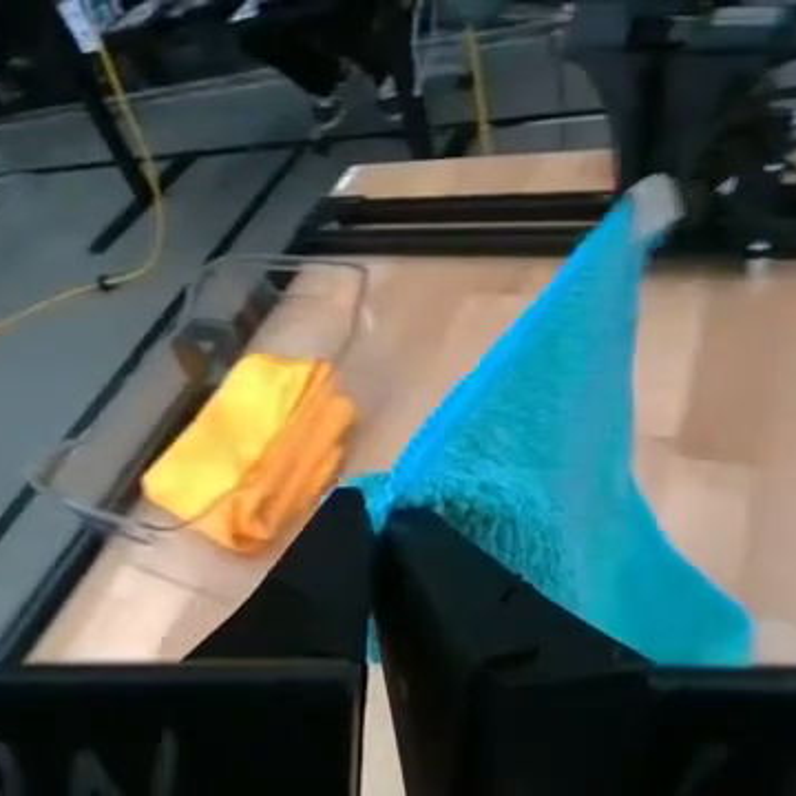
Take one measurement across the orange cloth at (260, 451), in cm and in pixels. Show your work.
Real span ~ 16.3 cm
Edges: (196, 529), (330, 368)
Span in the image = sqrt((330 - 196)**2 + (529 - 368)**2) = 209 px
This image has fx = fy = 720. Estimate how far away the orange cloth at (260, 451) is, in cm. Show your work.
Distance from the camera = focal length * real span / span in the image = 720 * 16.3 / 209 = 56.2 cm
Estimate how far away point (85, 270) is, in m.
3.077
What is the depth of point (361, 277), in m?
0.721
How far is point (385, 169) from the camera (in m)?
0.850
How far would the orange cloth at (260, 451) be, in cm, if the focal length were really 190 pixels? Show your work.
Distance from the camera = focal length * real span / span in the image = 190 * 16.3 / 209 = 14.8 cm
